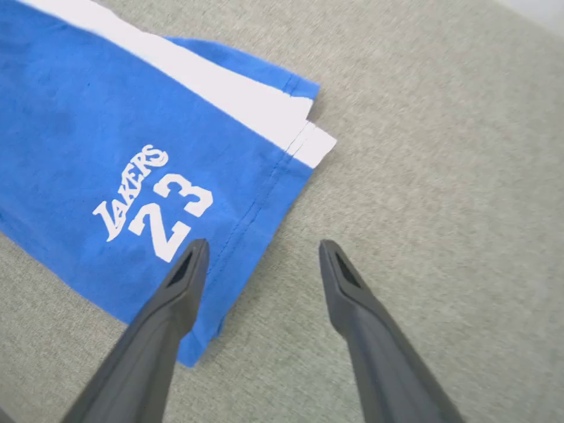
The photo places the point at [563, 373] at a depth of 16.1 centimetres.
The camera is separated from the point at [305, 195] by 17.4 centimetres.
The segment joining the point at [305, 195] and the point at [563, 373] has a length of 17.4 centimetres.
The distance from the camera to the point at [294, 120] is 17.1 centimetres.
The distance between the lens and the point at [288, 391] is 15.1 centimetres.
